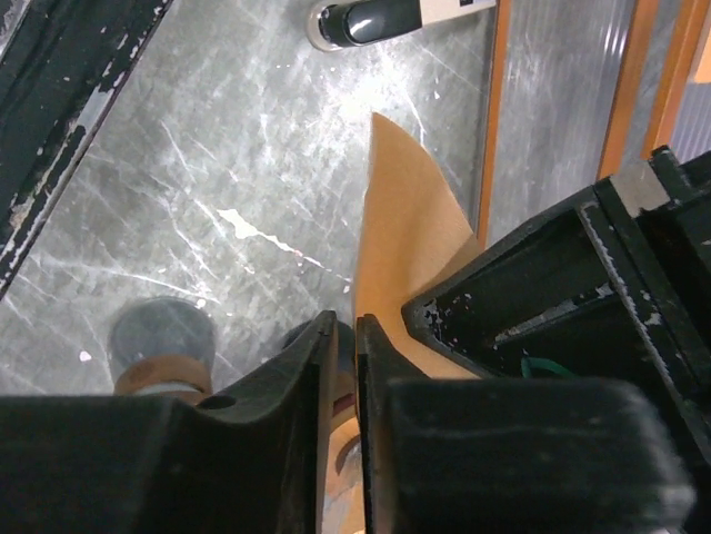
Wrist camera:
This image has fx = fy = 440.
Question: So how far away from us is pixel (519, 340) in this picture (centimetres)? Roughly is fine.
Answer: about 13 centimetres

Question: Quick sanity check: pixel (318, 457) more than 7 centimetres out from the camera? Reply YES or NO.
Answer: YES

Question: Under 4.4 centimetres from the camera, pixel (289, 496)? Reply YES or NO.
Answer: NO

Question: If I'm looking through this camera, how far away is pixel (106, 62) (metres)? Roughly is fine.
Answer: about 0.30 metres

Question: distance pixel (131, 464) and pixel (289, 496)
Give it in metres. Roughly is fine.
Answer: about 0.04 metres

